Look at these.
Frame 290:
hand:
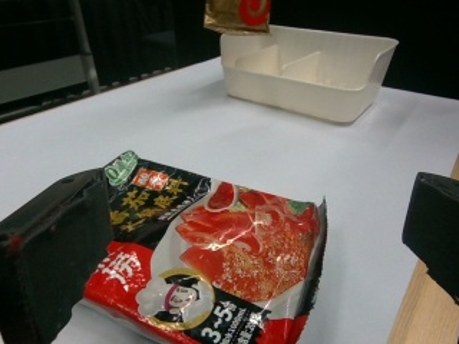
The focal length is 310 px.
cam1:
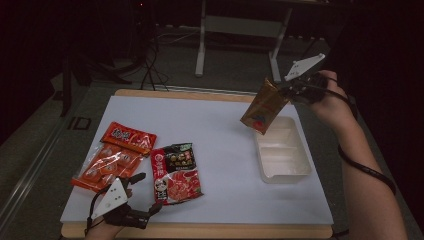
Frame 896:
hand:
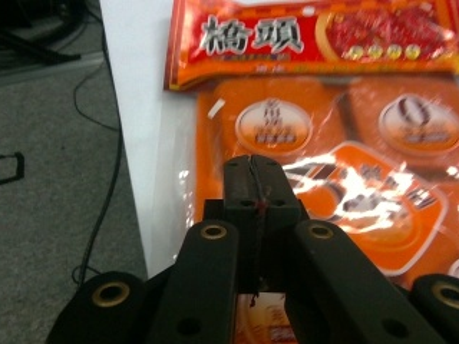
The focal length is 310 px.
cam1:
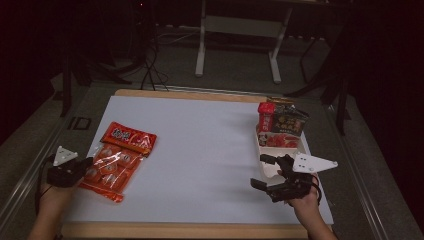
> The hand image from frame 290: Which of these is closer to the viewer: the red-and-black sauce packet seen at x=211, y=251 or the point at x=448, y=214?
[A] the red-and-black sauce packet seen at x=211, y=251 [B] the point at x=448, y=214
B
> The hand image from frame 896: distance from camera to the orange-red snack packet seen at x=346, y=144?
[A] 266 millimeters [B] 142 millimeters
B
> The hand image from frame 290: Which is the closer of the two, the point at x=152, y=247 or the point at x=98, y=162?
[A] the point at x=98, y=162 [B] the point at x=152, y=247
B
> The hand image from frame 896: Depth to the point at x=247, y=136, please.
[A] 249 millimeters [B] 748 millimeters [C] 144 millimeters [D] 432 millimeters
C
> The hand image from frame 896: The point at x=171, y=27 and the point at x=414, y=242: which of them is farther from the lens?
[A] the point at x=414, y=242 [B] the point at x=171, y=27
B
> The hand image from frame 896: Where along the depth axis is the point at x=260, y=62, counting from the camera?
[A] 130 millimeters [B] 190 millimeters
B
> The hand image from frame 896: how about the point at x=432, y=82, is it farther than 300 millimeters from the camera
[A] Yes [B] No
B
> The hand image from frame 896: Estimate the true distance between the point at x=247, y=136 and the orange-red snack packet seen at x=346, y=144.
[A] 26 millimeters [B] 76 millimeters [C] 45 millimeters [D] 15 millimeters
C
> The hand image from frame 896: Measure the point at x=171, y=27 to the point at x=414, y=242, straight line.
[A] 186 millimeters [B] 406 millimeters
A
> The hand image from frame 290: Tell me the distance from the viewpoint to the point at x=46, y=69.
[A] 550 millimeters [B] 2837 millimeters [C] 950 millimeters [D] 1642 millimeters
D
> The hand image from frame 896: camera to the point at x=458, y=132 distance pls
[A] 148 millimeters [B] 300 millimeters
A
